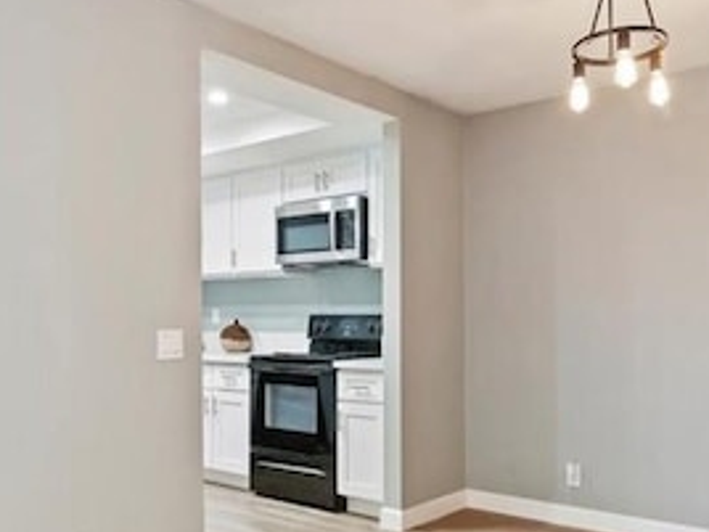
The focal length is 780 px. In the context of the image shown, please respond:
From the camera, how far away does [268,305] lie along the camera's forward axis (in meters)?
6.24

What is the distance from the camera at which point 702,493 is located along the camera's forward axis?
3.90 metres

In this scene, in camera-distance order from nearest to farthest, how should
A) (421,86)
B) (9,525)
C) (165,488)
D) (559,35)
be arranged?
(9,525) → (165,488) → (559,35) → (421,86)

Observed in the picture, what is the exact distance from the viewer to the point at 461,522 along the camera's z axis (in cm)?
444

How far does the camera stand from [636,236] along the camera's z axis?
424 cm

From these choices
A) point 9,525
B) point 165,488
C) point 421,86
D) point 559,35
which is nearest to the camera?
point 9,525

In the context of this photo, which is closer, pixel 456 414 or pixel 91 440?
pixel 91 440

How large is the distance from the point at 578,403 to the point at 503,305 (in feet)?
2.45

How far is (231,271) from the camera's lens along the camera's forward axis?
19.7 feet

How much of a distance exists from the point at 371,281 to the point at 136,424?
2.86m

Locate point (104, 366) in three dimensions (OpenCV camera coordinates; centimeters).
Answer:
(-92, 38, 286)

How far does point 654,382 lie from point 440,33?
6.99ft

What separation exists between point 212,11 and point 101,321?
1400 millimetres

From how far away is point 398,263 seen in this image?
14.7 ft

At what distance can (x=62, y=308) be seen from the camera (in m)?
2.75

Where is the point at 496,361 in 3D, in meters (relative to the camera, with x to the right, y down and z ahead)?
(0.88, 0.60, 4.75)

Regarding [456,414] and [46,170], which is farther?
[456,414]

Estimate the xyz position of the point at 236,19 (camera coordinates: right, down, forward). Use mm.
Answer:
(-503, -1042, 3468)

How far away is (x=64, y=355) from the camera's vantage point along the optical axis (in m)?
2.74

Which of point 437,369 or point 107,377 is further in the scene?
point 437,369

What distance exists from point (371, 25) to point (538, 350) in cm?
212

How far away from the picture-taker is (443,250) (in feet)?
15.7

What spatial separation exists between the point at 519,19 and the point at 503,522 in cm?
275
